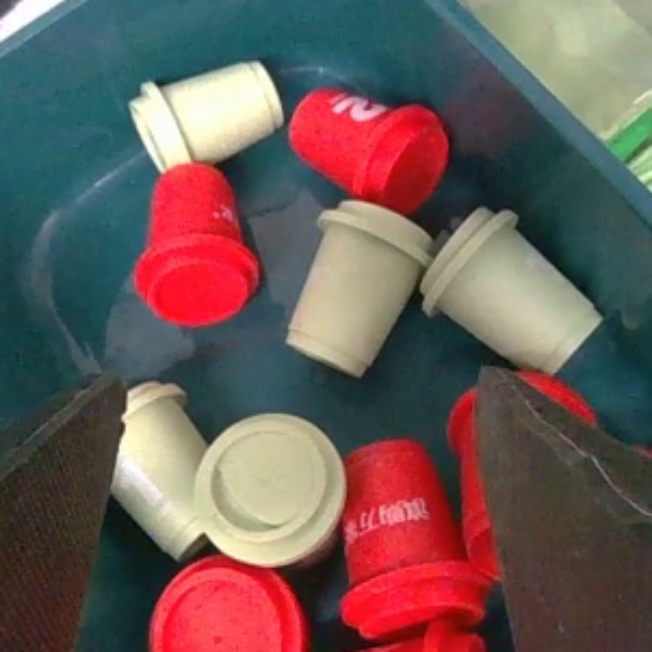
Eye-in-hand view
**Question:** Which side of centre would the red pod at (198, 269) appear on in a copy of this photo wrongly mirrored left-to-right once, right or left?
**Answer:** right

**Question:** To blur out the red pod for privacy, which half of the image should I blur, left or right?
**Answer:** left

